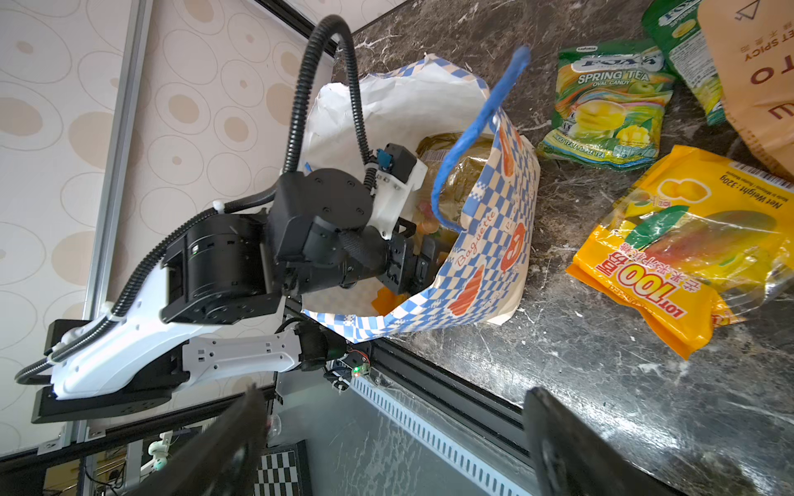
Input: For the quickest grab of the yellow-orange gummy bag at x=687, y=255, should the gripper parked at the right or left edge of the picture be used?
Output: right
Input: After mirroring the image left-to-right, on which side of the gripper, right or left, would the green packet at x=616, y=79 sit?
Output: left
